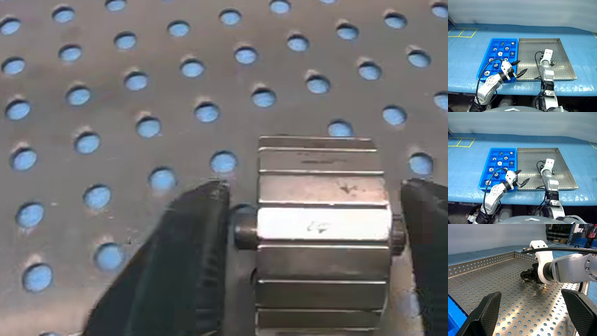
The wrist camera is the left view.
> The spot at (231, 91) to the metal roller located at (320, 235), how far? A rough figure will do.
7 cm or so.
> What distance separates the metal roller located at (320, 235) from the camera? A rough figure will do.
It's 10 cm away.
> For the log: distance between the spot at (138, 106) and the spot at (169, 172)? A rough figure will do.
Estimated: 2 cm.
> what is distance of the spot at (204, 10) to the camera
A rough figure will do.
I'd say 17 cm.
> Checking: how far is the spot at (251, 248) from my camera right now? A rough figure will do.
I'd estimate 10 cm.
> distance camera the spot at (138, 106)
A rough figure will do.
The spot at (138, 106) sits about 15 cm away.
